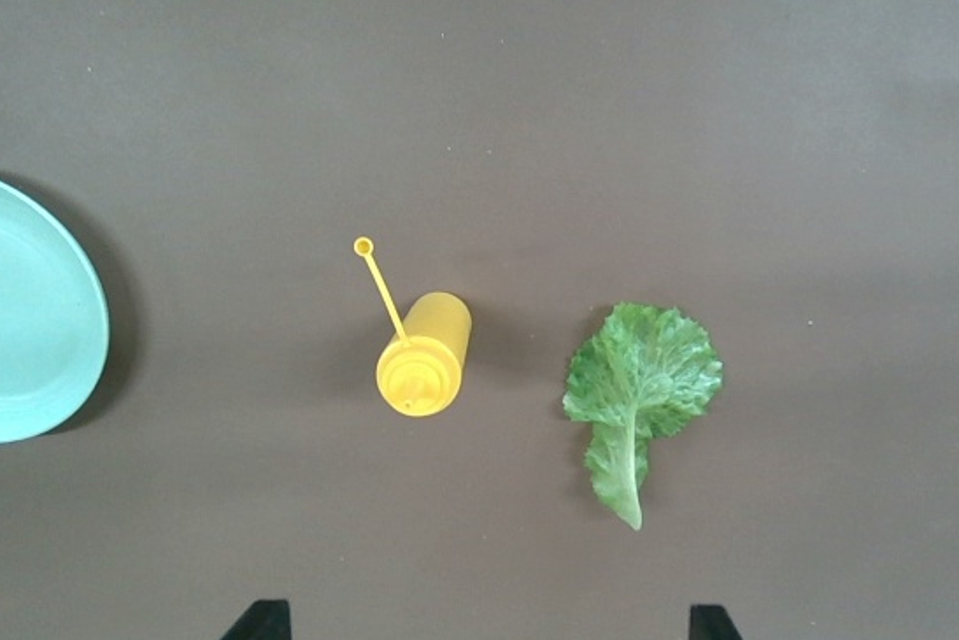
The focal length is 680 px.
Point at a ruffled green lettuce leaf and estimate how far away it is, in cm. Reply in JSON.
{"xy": [639, 388], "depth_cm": 51.3}
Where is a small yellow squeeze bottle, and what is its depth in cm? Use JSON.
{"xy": [423, 353], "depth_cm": 36.9}
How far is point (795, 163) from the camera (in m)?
0.493
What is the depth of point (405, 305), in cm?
50.9
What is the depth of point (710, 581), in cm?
59.3
